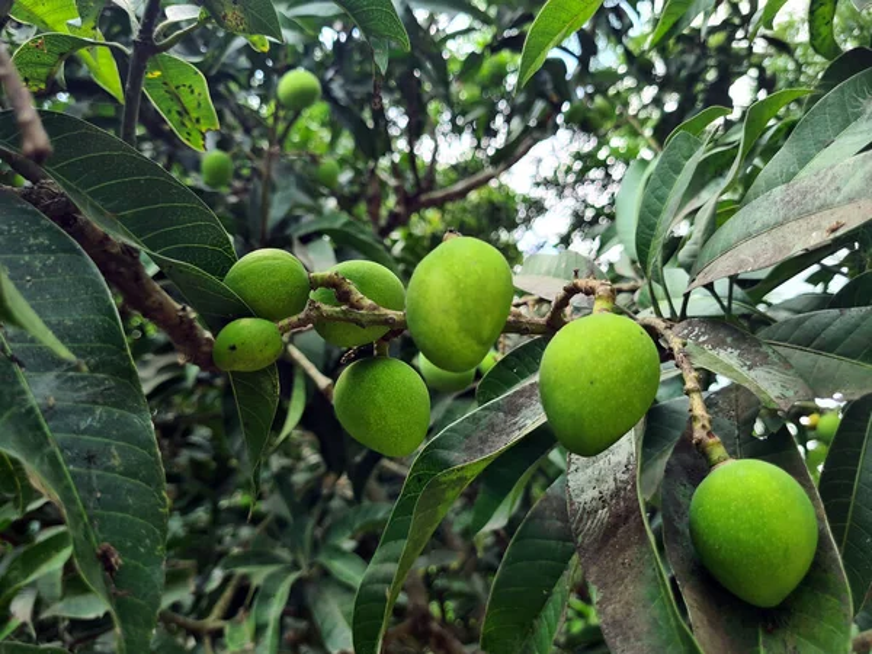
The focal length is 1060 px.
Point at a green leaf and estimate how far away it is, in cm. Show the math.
Location: (712, 596)
Endpoints: (709, 407), (794, 651)
Size in pixels = sqrt((794 - 709)^2 + (651 - 407)^2) = 258 px
True size ≈ 11.4 cm
Depth = focal length * true size / size in pixels = 1060 * 11.4 / 258 = 46.8 cm
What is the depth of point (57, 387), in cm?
43.3
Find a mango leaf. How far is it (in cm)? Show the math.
Location: (664, 199)
Endpoints: (646, 275), (686, 132)
Size in pixels = sqrt((686 - 646)^2 + (275 - 132)^2) = 148 px
True size ≈ 8.4 cm
Depth = focal length * true size / size in pixels = 1060 * 8.4 / 148 = 60.2 cm
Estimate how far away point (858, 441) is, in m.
0.569
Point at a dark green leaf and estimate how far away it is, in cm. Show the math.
Location: (622, 555)
Endpoints: (593, 457), (651, 651)
Size in pixels = sqrt((651 - 593)^2 + (651 - 457)^2) = 202 px
True size ≈ 9.3 cm
Depth = focal length * true size / size in pixels = 1060 * 9.3 / 202 = 48.8 cm
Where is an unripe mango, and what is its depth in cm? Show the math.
Location: (753, 531)
Endpoints: (728, 461), (781, 602)
Size in pixels = sqrt((781 - 728)^2 + (602 - 461)^2) = 151 px
True size ≈ 6.5 cm
Depth = focal length * true size / size in pixels = 1060 * 6.5 / 151 = 45.6 cm
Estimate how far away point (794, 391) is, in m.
0.487
